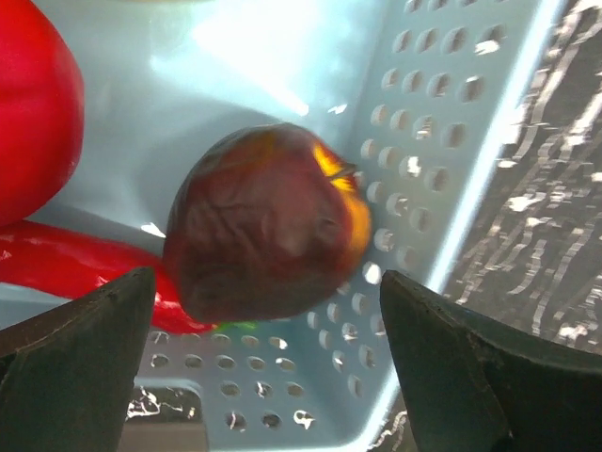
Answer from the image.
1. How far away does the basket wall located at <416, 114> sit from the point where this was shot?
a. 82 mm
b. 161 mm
b
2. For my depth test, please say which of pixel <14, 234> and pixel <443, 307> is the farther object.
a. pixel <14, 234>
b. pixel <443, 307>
a
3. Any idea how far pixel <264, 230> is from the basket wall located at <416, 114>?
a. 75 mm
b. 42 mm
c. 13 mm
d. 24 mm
a
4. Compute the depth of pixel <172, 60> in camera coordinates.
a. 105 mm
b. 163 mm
b
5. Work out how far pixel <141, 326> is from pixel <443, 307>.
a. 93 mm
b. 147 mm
a
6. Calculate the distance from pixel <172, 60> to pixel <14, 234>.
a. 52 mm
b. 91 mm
b
